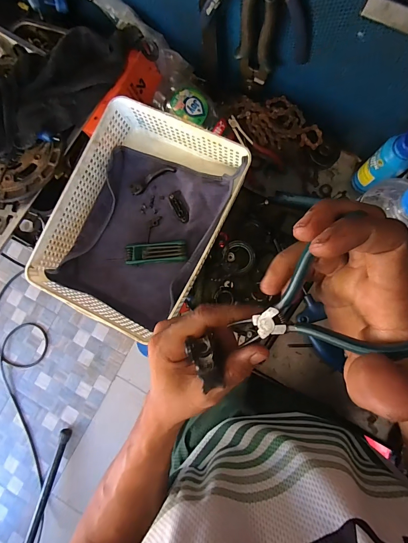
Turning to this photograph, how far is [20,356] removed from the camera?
1.440 metres

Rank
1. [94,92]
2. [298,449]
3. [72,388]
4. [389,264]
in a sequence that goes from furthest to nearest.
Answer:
[72,388] > [94,92] > [298,449] > [389,264]

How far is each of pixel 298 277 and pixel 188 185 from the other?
0.370 metres

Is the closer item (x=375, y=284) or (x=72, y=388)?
(x=375, y=284)

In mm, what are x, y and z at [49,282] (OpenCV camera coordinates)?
(-258, 18, 504)

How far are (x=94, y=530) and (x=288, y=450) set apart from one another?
8.45 inches

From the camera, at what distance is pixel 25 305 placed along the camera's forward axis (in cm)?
147.2

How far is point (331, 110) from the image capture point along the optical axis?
0.492 m

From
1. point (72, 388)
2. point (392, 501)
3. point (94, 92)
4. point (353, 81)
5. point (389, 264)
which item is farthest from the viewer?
point (72, 388)

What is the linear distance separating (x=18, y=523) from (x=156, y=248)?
1.644 meters

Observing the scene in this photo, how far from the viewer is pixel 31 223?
587mm

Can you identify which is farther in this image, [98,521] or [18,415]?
[18,415]

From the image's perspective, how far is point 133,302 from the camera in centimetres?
53.0

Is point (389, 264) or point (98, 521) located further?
point (98, 521)

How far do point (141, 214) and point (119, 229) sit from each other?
47 millimetres

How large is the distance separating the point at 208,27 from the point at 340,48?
17.9 centimetres

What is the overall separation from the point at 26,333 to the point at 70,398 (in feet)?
1.230

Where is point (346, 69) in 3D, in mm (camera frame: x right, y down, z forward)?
(191, -272, 406)

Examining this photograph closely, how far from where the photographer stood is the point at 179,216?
20.75 inches

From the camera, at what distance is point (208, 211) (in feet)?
1.687

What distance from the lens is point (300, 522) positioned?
0.768 feet

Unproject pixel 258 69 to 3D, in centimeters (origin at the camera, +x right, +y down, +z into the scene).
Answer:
(8.3, -30.6, 46.0)

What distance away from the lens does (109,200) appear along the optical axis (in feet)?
1.799
